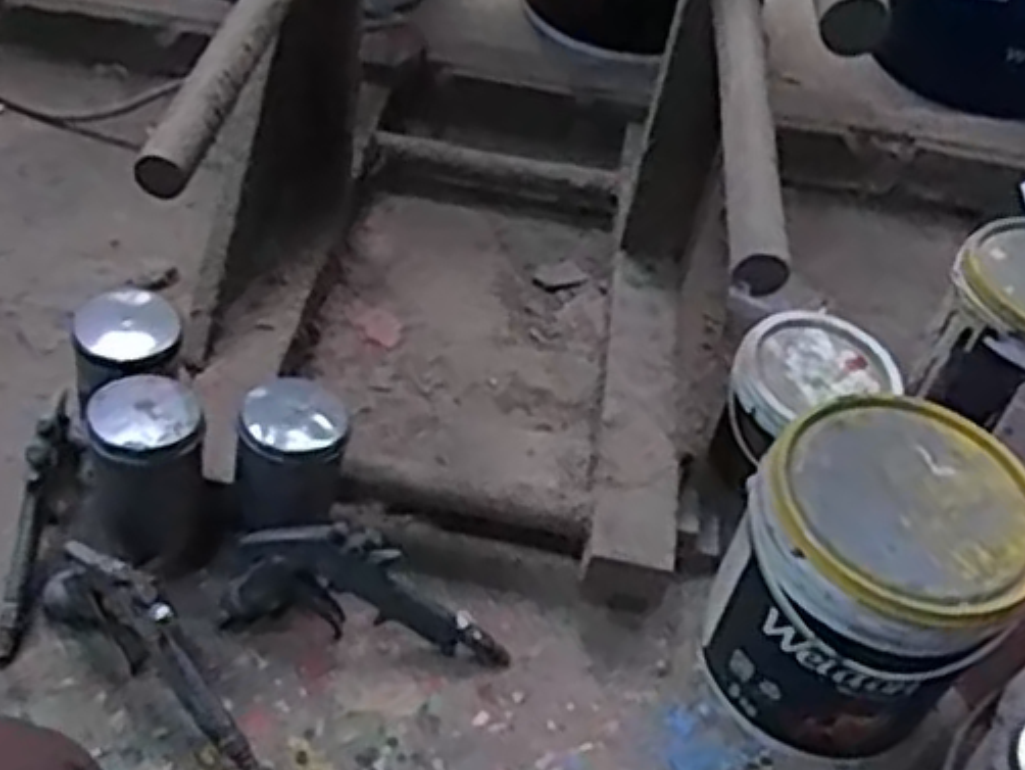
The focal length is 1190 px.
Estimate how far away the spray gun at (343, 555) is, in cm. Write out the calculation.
Opposite edges: (222, 626), (482, 628)
Physical span ≈ 18.8 cm
Apparent span = √((482 − 222)² + (628 − 626)²) = 260 px
Depth = focal length × physical span ÷ apparent span = 1190 × 18.8 ÷ 260 = 86.0 cm
